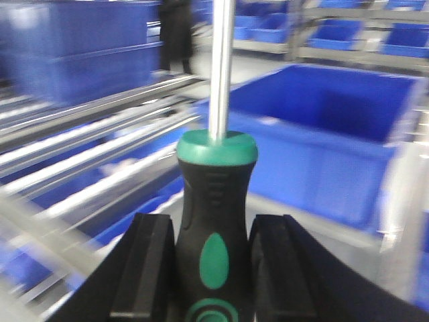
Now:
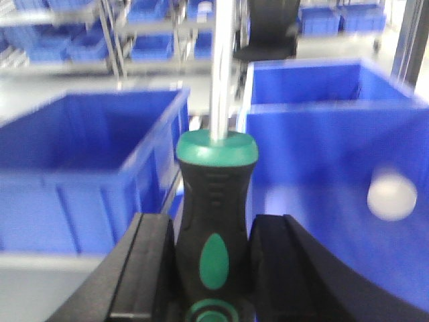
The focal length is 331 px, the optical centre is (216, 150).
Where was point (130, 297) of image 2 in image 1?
on the gripper
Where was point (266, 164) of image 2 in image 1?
out of view
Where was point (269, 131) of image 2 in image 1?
out of view
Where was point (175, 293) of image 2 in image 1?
on the gripper
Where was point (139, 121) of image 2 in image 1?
[353, 103]
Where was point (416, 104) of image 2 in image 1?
out of view
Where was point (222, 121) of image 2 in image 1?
moved
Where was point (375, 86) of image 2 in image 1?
out of view
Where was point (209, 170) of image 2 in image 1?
moved
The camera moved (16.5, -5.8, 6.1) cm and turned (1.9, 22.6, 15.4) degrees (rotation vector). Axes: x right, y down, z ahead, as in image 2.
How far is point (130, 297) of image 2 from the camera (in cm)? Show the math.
In image 1: it moves with the camera, so can't triangulate
Estimated depth ≈ 7.3 cm
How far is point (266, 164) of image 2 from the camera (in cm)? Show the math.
In image 1: out of view, so can't triangulate
Estimated depth ≈ 66.0 cm
